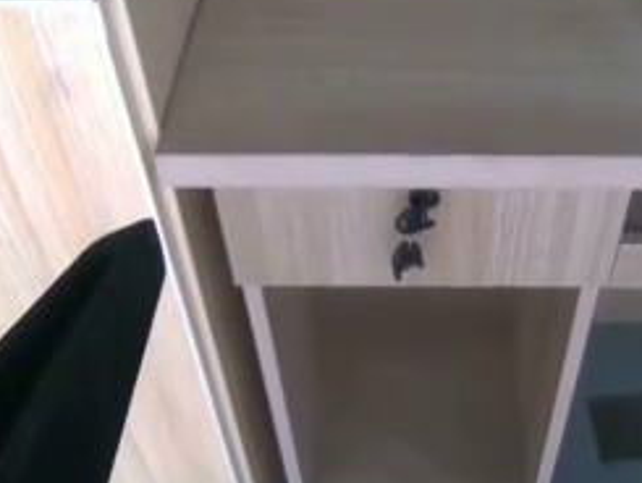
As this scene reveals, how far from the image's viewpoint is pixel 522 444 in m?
1.01

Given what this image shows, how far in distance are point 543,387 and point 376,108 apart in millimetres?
405

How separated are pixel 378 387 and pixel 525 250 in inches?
19.20

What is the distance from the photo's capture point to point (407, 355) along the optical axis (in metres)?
1.10

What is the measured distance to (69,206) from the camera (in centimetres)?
60.1

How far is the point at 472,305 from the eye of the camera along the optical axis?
1.14 meters

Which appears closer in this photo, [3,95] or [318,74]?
[3,95]

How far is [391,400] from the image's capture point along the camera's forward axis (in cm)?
105.9

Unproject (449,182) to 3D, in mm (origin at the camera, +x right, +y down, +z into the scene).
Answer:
(85, -38, 563)

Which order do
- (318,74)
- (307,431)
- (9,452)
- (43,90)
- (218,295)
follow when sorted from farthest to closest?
(307,431) > (218,295) > (318,74) > (43,90) > (9,452)

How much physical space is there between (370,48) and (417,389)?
1.811ft

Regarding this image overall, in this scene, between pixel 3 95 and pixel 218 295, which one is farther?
pixel 218 295

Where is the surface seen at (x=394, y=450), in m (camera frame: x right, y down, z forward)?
(0.089, 0.253, 1.019)

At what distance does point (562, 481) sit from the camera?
1.09 m

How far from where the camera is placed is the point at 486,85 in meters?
0.60

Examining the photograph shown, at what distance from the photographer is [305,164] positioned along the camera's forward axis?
1.844ft

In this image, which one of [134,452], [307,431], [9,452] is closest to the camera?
[9,452]

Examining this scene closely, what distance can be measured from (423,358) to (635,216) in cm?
51.0

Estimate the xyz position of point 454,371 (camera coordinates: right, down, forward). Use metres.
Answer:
(0.171, 0.168, 1.082)

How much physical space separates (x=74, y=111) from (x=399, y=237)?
9.10 inches

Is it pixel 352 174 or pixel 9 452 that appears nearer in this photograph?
pixel 9 452

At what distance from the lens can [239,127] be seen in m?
0.58

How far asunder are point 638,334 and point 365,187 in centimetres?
79.6
